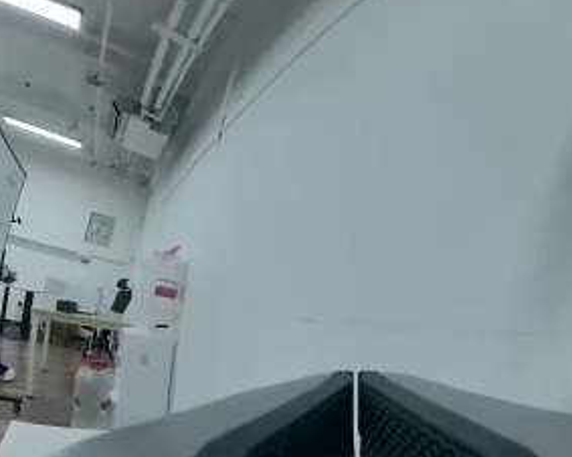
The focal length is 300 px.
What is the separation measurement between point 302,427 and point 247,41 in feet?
8.940

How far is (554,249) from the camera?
1.008 ft

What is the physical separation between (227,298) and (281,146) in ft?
2.077

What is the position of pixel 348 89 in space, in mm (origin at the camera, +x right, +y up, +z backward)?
(178, 424, -866)

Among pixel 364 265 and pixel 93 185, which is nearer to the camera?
pixel 364 265

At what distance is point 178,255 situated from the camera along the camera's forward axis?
1957 mm

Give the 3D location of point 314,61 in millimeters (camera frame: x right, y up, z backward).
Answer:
(94, 679, -1153)

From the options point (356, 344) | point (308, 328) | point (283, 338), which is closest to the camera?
point (356, 344)

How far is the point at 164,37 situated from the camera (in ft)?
6.696

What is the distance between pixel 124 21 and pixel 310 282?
3.287 metres

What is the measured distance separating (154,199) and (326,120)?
4.203 metres

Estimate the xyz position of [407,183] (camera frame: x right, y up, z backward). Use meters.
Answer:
(0.241, 0.094, -0.576)

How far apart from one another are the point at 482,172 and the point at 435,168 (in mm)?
100

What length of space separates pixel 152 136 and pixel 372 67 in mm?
3457

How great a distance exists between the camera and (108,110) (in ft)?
12.636

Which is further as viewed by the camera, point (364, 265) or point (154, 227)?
point (154, 227)

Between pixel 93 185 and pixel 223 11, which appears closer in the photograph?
pixel 223 11

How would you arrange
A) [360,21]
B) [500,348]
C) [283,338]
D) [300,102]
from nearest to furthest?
[500,348], [283,338], [360,21], [300,102]

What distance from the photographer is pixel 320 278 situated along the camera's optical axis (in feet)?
2.434

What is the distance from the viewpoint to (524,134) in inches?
14.91

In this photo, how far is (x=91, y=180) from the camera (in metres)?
5.254

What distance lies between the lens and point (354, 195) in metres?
0.710

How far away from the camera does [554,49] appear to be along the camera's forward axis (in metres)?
0.346
